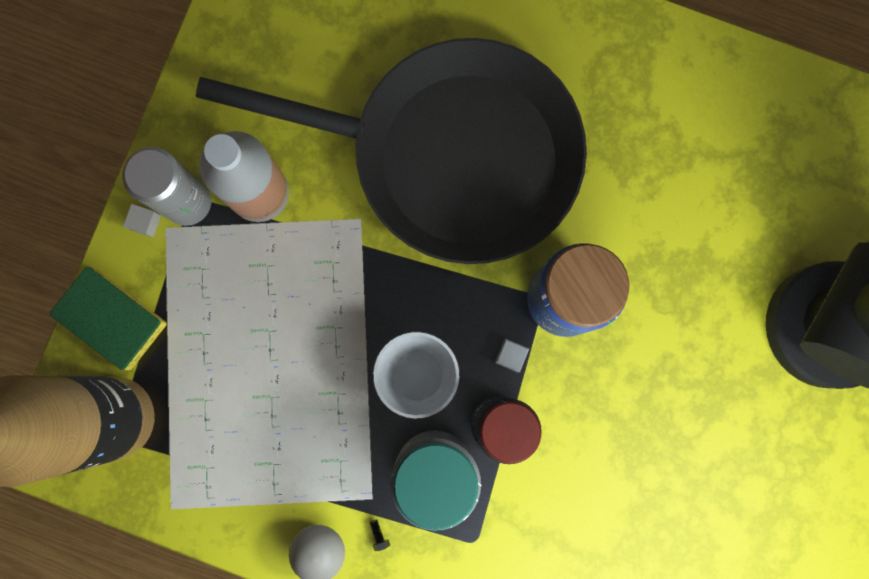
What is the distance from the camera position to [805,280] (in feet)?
3.048

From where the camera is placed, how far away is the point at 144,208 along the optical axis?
942 mm

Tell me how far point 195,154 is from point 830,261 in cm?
69.6

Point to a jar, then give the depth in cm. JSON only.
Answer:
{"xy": [506, 430], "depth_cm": 80.9}

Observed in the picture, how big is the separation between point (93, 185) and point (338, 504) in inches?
37.50

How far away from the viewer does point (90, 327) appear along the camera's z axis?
928mm

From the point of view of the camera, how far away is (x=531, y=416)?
2.659 feet

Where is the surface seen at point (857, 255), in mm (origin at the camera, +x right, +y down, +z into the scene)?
(397, -32, 843)

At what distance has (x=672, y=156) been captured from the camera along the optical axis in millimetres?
977

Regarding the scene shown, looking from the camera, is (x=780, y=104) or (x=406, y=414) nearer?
(x=406, y=414)

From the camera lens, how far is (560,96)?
0.945 m

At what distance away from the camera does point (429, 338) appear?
2.902ft

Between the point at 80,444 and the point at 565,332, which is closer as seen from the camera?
the point at 80,444

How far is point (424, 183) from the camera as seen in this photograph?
0.968 m

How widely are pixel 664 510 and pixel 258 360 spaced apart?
45.5 cm

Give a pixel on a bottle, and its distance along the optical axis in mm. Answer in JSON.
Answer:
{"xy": [243, 175], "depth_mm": 825}

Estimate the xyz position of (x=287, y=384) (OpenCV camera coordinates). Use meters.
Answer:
(-0.156, 0.100, 0.949)

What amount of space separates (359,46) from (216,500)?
51.1 cm

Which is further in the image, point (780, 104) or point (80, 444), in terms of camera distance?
point (780, 104)
